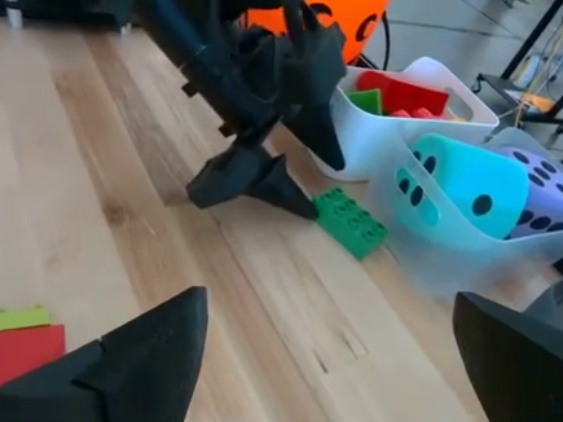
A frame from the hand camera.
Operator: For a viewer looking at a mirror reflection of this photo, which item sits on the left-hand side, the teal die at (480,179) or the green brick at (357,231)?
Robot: the teal die
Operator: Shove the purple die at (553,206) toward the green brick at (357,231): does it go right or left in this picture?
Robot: left
